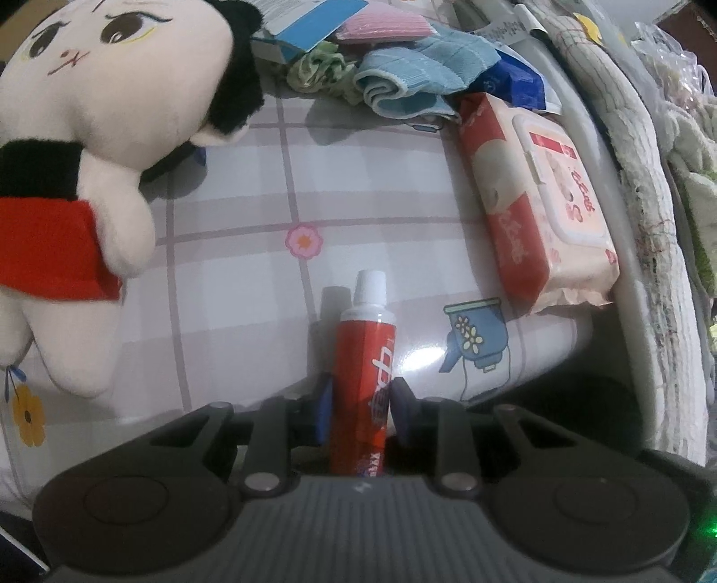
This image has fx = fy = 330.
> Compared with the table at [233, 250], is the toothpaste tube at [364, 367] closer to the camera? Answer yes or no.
yes
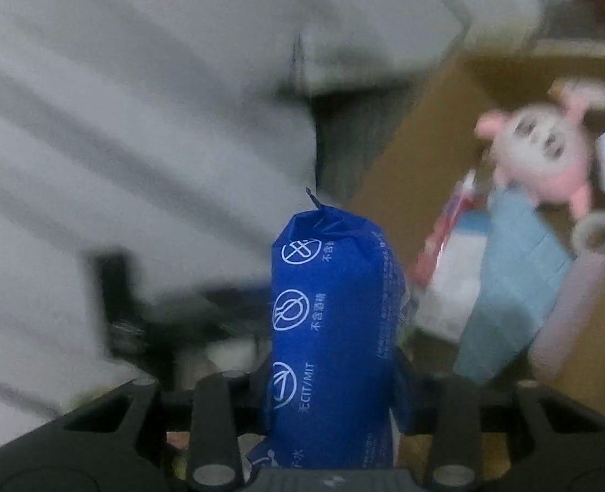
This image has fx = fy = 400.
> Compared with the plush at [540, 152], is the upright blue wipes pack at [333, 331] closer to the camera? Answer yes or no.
yes
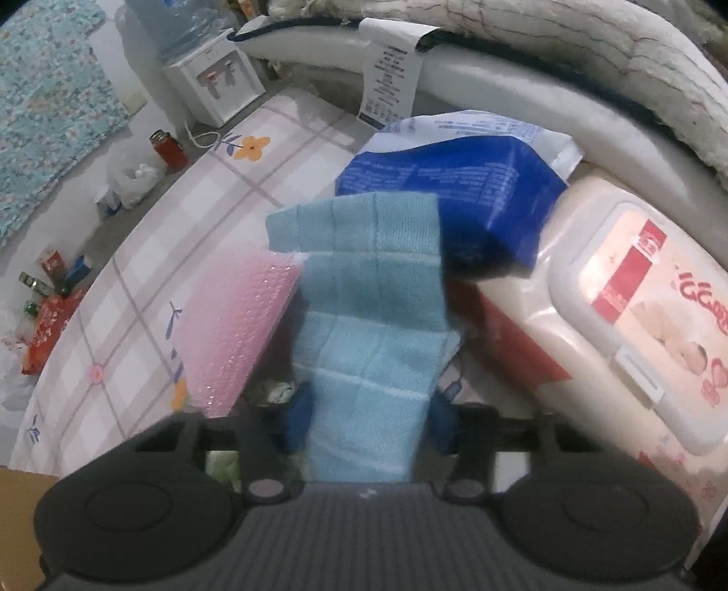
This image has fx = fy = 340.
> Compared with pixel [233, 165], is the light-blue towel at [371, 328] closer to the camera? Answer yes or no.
yes
